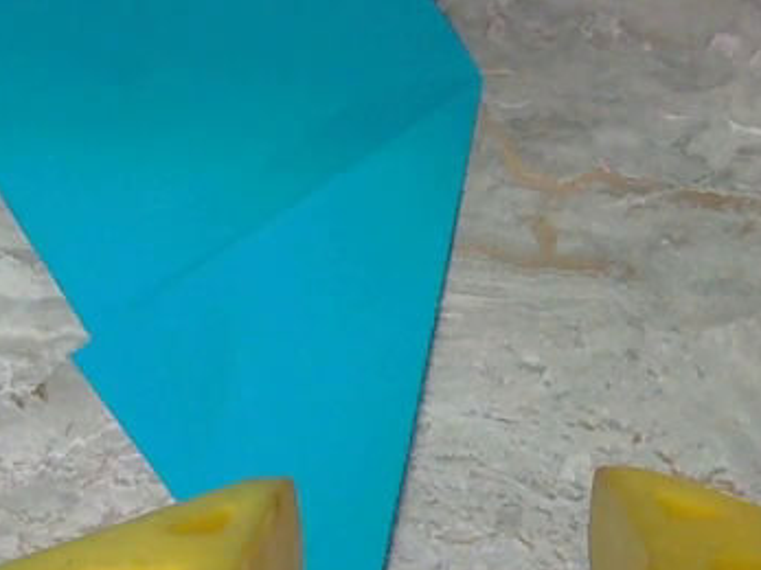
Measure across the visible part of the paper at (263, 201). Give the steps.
Physical size ≈ 9.5 cm
Endpoints: (83, 321), (471, 64)
Size in pixels = sqrt((471 - 83)^2 + (321 - 64)^2) = 465 px
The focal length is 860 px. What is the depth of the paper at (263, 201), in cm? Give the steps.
Distance = focal length * physical size / size in pixels = 860 * 9.5 / 465 = 17.6 cm
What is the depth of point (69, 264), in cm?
17.6
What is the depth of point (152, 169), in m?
0.17
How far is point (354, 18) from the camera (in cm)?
17.0
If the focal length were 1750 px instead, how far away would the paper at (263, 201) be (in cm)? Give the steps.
Distance = focal length * physical size / size in pixels = 1750 * 9.5 / 465 = 35.8 cm
